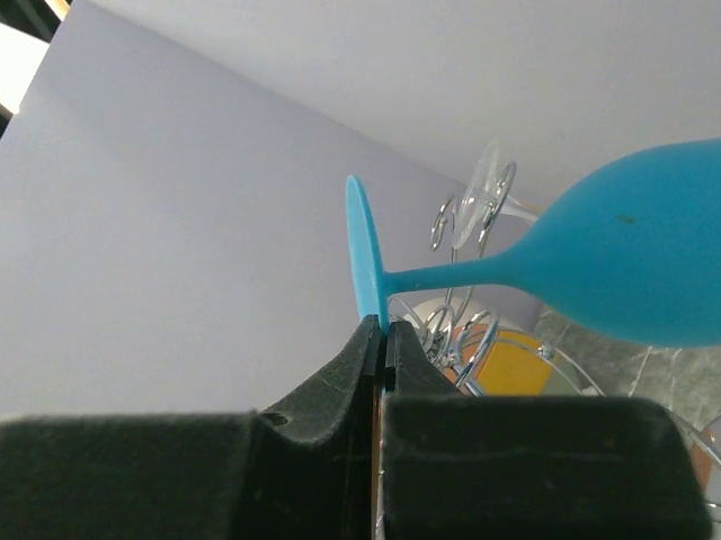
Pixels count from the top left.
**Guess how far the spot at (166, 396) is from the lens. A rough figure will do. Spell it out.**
thirty inches

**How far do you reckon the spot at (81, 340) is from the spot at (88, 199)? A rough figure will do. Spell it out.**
eight inches

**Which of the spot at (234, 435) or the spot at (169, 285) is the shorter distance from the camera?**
the spot at (234, 435)

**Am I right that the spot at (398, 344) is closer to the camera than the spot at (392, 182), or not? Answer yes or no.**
yes

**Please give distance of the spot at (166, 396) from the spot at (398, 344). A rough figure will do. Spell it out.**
twenty-nine inches

